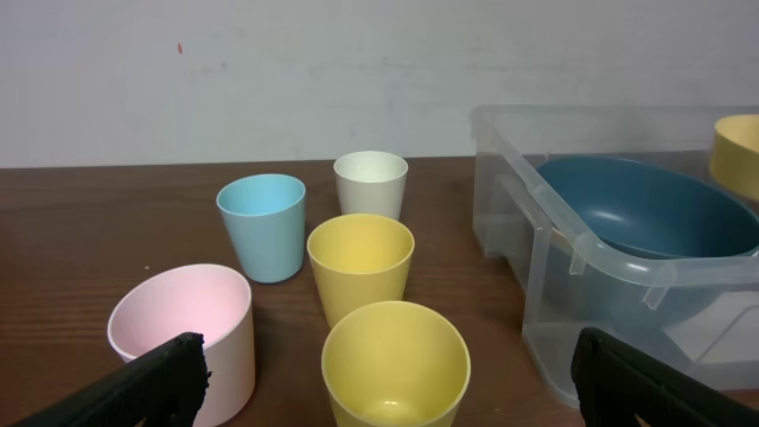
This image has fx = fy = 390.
**Can you tell whether the light blue cup at [262, 201] is broader than 91 millimeters? Answer yes or no.**
No.

**What is the longest dimension of the light blue cup at [262, 201] in millimeters?**
Roughly 99 millimeters at its longest.

